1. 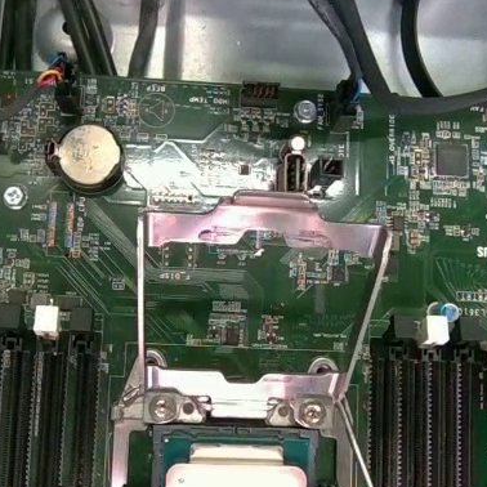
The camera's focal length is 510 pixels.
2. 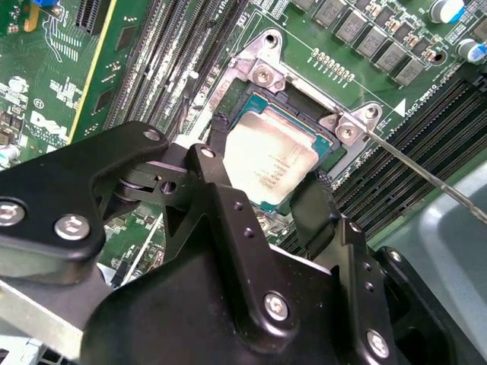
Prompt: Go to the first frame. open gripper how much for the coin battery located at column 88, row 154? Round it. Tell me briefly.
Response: Around 1 inch across.

